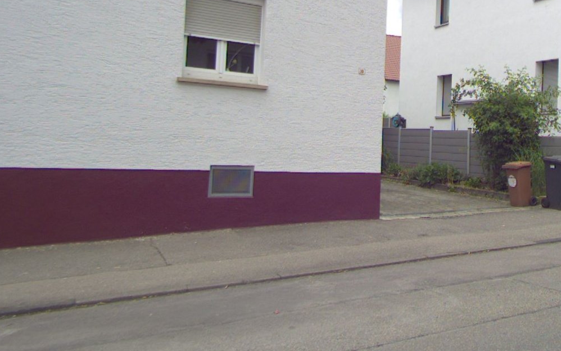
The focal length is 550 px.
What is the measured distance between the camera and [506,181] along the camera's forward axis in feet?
37.2

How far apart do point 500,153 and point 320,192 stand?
578cm

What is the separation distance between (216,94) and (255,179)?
4.53 ft

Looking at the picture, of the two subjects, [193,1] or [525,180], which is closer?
[193,1]

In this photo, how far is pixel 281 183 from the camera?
9.00 metres

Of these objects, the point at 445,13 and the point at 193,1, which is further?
the point at 445,13

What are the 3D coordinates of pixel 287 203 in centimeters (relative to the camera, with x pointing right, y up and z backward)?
(14, -43, -907)

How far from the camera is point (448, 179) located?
14.6 metres

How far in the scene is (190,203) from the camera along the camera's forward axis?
8.54 m

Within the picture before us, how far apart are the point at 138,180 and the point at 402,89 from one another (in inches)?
600

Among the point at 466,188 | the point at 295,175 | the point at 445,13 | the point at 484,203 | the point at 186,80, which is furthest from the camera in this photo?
the point at 445,13

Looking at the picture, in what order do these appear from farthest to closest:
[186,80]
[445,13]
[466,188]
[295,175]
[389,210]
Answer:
[445,13] > [466,188] > [389,210] > [295,175] > [186,80]

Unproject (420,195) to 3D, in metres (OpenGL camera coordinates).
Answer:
(3.15, -0.45, -12.29)

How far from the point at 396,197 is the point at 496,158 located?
2791 millimetres

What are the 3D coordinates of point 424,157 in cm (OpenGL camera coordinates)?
(435, 50, -1635)

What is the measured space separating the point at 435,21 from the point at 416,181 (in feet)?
23.0

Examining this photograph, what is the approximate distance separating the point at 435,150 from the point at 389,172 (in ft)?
5.81

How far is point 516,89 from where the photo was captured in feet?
43.9

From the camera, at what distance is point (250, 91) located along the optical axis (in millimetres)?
8692

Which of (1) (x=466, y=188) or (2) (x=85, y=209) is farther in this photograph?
(1) (x=466, y=188)

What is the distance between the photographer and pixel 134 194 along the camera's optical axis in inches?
324

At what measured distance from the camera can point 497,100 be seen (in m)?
12.5

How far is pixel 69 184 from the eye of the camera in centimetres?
789
